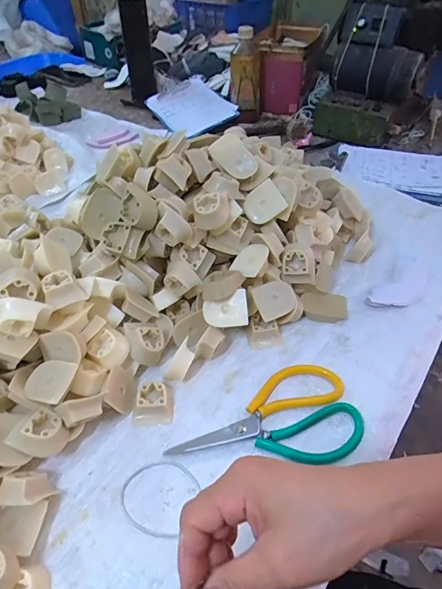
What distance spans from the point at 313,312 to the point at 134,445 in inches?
10.18

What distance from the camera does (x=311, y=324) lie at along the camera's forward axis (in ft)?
1.651

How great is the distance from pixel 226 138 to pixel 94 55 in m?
0.948

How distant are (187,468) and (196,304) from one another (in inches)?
7.25

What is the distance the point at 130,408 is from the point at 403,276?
38.5cm

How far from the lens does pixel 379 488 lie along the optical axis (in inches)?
9.21

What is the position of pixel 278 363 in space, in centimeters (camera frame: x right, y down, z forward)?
(6.5, 7.9, 46.0)

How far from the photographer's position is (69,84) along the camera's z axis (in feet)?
3.550

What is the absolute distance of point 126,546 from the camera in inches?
13.35

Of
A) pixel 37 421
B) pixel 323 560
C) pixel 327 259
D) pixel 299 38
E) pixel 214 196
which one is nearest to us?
pixel 323 560

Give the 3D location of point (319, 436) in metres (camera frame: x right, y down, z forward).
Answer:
(0.099, 0.143, 0.404)

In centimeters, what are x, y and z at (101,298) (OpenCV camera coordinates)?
(-13.4, 0.5, 45.5)

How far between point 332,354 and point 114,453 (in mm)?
258

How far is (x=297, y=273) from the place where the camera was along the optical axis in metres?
0.485

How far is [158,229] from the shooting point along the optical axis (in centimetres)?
45.0

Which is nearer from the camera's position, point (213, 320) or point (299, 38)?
point (213, 320)

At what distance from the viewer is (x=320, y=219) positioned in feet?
1.729

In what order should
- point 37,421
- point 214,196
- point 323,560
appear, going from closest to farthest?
1. point 323,560
2. point 37,421
3. point 214,196

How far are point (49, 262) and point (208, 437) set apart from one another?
24.9cm

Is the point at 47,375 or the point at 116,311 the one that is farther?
the point at 116,311

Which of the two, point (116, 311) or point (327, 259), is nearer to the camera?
point (116, 311)

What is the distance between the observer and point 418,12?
2.510 feet

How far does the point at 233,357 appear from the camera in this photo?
1.550 feet
